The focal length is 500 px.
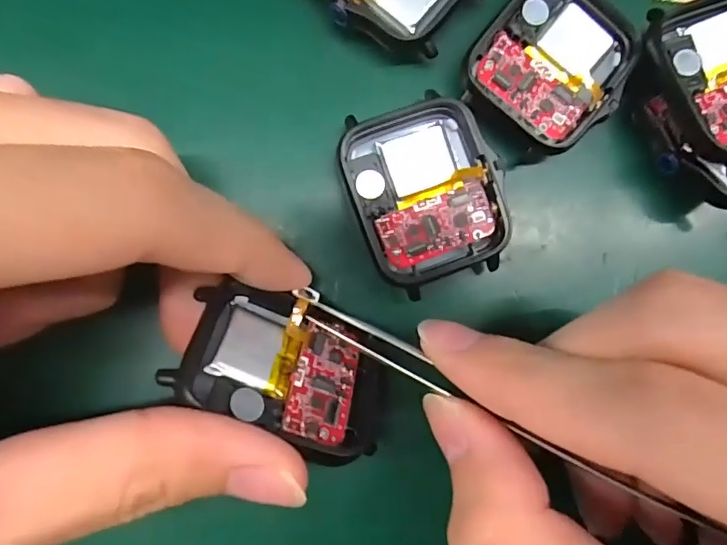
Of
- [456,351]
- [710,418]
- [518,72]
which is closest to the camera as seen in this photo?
[710,418]

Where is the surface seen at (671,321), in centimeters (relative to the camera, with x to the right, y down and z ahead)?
(5.6, 0.9, 8.9)

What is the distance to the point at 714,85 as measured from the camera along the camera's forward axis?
5.07 inches

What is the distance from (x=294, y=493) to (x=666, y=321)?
7.7 cm

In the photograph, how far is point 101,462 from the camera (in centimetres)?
8.6

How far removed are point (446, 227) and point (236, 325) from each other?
0.189 feet

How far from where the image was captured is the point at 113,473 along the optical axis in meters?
0.086

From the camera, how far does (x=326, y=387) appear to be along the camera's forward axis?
0.383 feet

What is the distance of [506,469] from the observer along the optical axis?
0.098 meters

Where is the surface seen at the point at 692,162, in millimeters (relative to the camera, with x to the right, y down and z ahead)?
(86, -29, 129)

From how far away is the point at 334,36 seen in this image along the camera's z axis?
0.140 m

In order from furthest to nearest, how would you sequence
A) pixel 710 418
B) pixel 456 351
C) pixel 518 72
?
pixel 518 72 → pixel 456 351 → pixel 710 418

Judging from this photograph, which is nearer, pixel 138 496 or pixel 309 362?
pixel 138 496

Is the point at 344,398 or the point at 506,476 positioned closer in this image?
the point at 506,476

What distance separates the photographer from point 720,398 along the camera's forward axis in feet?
0.266

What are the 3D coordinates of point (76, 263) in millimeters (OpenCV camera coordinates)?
(-42, -1, 74)

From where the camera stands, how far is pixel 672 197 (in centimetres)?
14.3

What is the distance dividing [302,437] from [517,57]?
0.363ft

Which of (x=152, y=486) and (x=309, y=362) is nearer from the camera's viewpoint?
(x=152, y=486)

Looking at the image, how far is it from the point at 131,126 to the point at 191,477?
0.066m

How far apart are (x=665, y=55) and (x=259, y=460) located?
0.451 feet

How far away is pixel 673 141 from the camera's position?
130 millimetres
